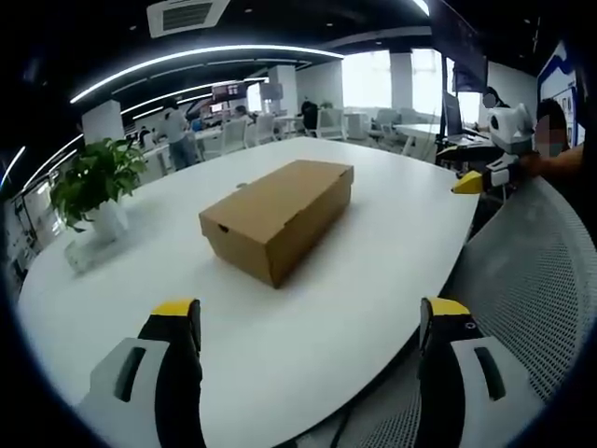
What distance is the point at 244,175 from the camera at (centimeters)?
about 69.1 centimeters
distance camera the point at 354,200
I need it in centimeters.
about 48.2 centimeters
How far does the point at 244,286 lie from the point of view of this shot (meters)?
about 0.279 meters
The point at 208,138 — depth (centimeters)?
about 264.5 centimeters
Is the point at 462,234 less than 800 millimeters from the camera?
yes
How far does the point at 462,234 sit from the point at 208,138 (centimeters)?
about 322.8 centimeters
